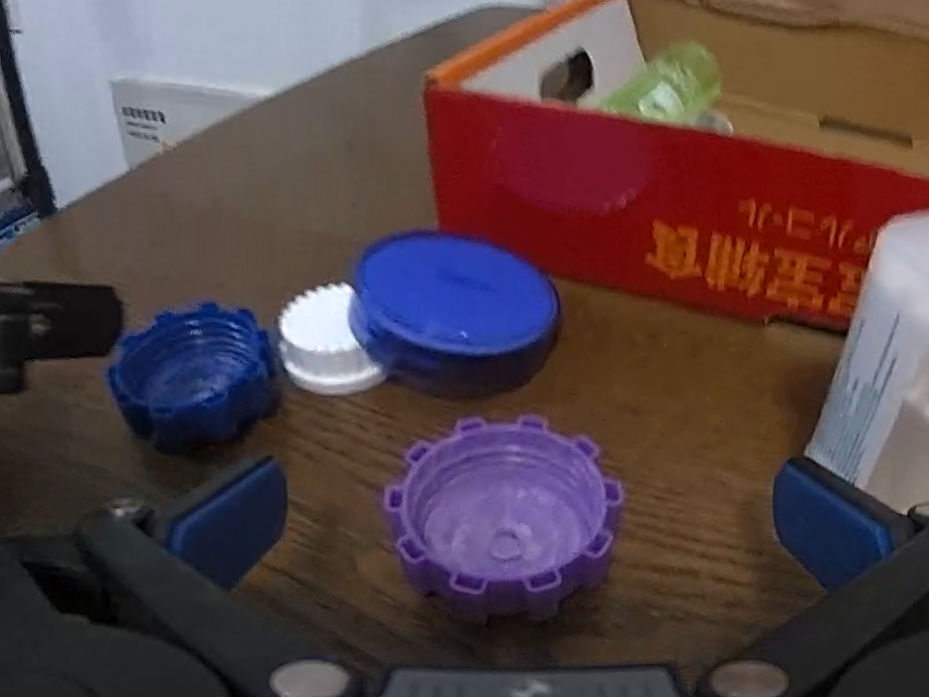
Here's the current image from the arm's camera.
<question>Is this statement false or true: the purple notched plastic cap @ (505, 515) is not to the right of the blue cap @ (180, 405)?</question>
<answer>False</answer>
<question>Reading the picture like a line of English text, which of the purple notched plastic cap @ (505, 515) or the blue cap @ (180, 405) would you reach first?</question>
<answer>The blue cap</answer>
